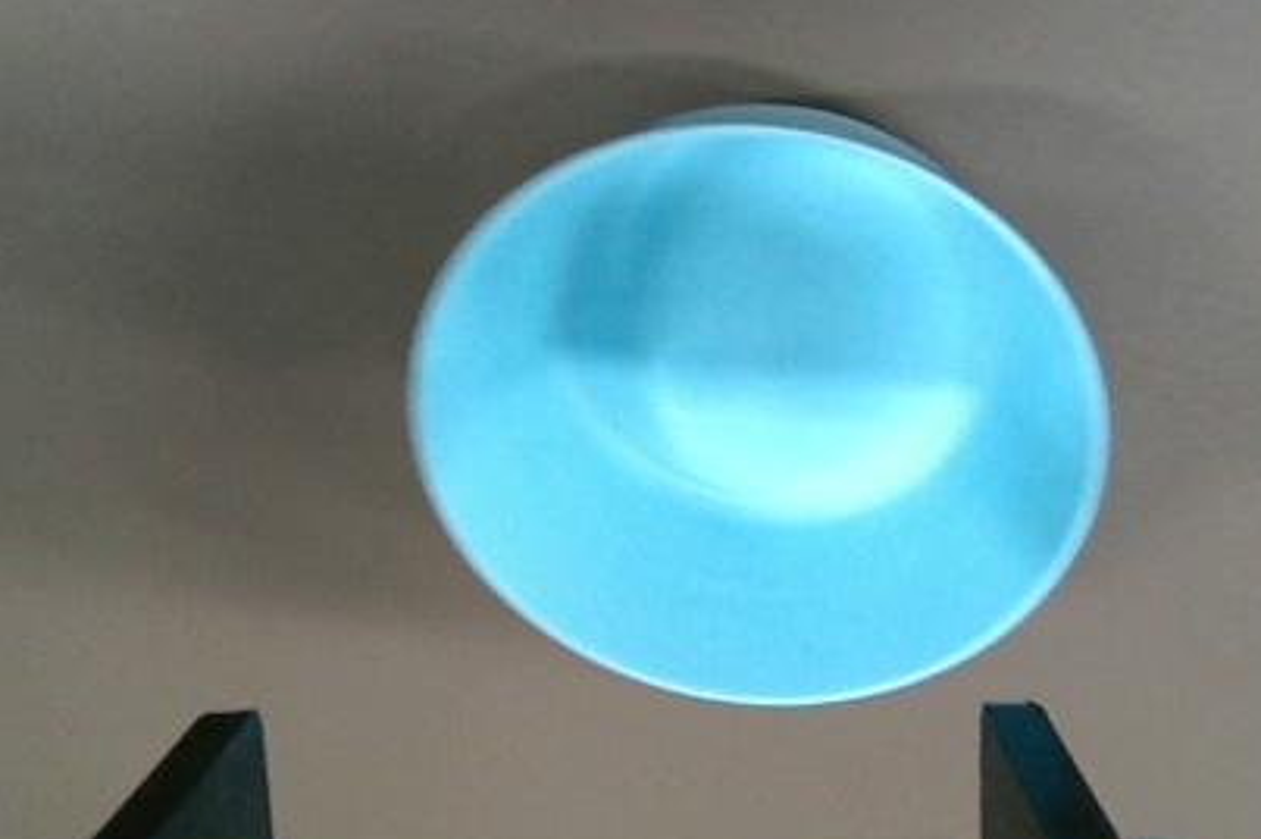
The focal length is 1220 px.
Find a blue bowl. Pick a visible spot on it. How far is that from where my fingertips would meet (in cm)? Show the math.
Where the fingertips would meet: pixel (625, 730), depth ≈ 16.4 cm
Blue bowl: pixel (765, 402), depth ≈ 25.4 cm
Ahead = object depth - fingertip depth = 25.4 - 16.4 = 9.0 cm
Right of the fingertips ≈ 2.3 cm
Down from the fingertips ≈ -3.6 cm
Distance = √(ahead² + right² + down²) = √(9.0² + 2.3² + (-3.6)²) = 10.0 cm
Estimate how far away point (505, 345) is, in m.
0.242
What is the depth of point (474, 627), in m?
0.299
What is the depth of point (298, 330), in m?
0.265
